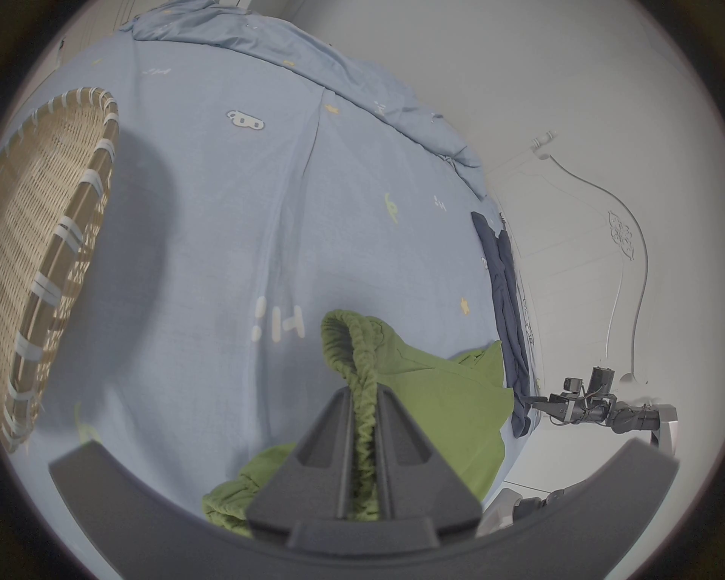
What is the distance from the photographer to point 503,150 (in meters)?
0.931

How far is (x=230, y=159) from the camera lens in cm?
15.1

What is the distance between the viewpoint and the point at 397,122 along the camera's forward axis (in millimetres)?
411

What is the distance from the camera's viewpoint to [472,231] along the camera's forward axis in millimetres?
511

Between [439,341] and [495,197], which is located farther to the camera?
[495,197]

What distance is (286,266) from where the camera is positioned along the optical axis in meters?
0.162

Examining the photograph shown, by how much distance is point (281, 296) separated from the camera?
6.03 inches

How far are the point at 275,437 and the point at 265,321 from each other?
0.292 feet

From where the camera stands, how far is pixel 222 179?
143mm

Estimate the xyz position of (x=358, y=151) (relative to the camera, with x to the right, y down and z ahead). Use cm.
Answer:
(-0.7, -22.9, 28.1)

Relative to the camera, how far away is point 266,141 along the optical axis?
0.596ft

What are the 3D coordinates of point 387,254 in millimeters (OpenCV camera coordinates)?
(31, -46, 246)

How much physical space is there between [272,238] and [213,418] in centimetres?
15.0

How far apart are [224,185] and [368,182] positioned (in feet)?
0.645

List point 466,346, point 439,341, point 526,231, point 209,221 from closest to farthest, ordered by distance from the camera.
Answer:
point 209,221, point 439,341, point 466,346, point 526,231

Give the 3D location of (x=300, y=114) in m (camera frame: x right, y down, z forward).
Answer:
(-0.095, -0.271, 0.229)

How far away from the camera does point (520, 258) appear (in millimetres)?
803

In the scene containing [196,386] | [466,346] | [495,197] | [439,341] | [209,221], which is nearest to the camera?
[196,386]

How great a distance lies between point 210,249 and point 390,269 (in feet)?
0.627

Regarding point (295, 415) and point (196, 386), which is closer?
point (196, 386)

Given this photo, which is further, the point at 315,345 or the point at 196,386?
the point at 315,345

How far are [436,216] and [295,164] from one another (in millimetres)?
293

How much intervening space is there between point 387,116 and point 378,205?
342 millimetres
